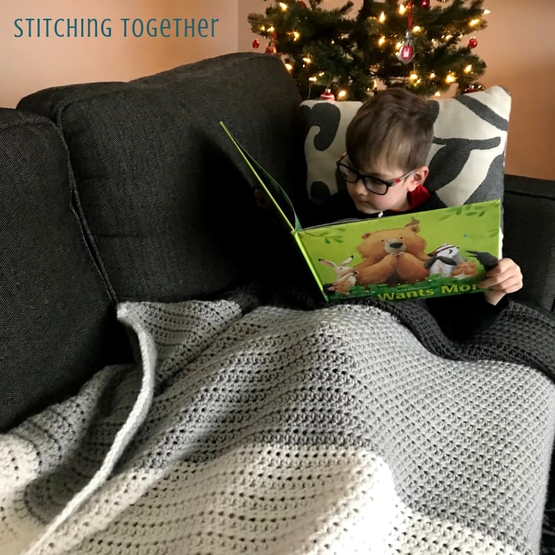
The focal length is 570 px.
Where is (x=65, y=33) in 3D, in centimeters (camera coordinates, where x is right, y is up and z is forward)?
(-68, 78, 185)

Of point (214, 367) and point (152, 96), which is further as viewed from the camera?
point (152, 96)

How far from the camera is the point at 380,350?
2.77ft

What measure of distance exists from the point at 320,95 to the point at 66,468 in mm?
1488

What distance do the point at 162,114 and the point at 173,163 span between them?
92 millimetres

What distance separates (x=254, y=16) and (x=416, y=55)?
21.8 inches

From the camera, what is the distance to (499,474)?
760mm

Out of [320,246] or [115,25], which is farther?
[115,25]

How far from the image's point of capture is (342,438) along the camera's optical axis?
69 centimetres

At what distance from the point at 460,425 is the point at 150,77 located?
0.86 m

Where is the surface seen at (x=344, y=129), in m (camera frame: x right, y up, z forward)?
(0.15, 0.32, 1.25)

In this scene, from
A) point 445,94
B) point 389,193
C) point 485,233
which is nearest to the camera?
point 485,233

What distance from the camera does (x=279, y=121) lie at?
49.3 inches

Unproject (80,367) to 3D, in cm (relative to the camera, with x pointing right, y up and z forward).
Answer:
(-31, -14, 90)

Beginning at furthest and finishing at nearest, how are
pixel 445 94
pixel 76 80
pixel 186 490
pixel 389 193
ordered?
pixel 445 94 → pixel 76 80 → pixel 389 193 → pixel 186 490

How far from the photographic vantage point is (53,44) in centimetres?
182

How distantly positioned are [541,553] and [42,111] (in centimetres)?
122

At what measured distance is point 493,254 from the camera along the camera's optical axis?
3.05ft

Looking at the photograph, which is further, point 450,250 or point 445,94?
point 445,94

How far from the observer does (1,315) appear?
781 millimetres

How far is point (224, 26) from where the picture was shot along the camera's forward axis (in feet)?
8.36

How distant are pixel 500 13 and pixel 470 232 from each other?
5.78ft

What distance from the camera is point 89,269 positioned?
95cm
